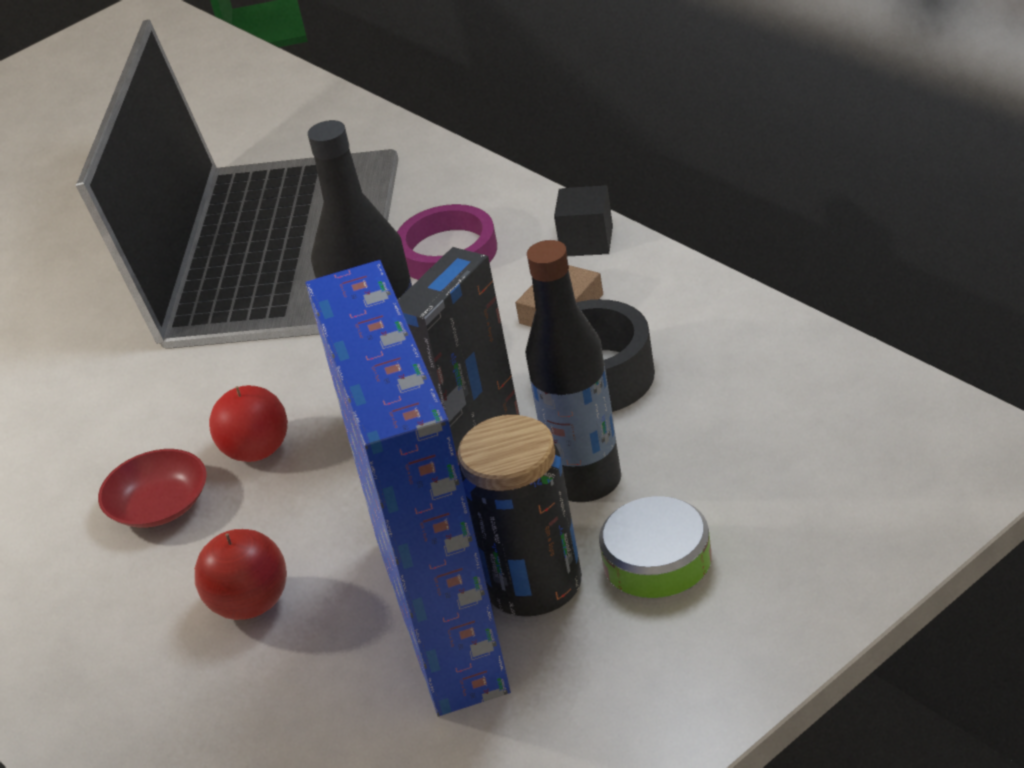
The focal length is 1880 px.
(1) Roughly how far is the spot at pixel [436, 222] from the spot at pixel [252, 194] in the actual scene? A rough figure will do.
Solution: 0.2 m
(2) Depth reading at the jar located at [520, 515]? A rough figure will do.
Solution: 1.4 m
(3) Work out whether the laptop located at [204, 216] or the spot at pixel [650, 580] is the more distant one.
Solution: the laptop located at [204, 216]
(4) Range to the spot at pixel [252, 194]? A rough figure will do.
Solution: 2.0 m
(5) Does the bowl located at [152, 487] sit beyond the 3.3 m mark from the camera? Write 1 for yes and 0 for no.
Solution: 0
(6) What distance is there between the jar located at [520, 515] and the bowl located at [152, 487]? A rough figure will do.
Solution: 0.4 m
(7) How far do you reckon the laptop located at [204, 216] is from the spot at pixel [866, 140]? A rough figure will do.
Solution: 0.7 m
